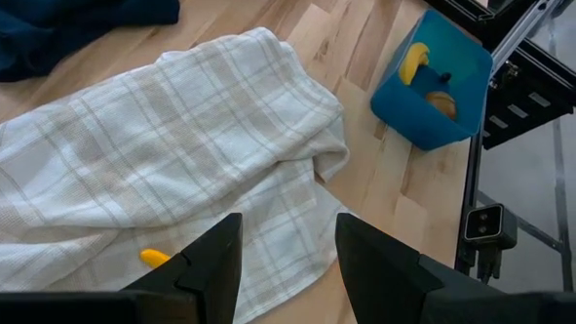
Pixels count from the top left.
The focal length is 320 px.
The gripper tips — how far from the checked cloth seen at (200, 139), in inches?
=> The gap is 8.6 inches.
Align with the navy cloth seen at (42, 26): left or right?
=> That's left.
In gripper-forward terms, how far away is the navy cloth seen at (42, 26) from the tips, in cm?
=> That'd be 21.7 centimeters.
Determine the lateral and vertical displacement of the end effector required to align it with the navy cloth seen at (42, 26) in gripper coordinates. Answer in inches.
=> It's 8.5 inches left and 3.3 inches up in the gripper's frame.
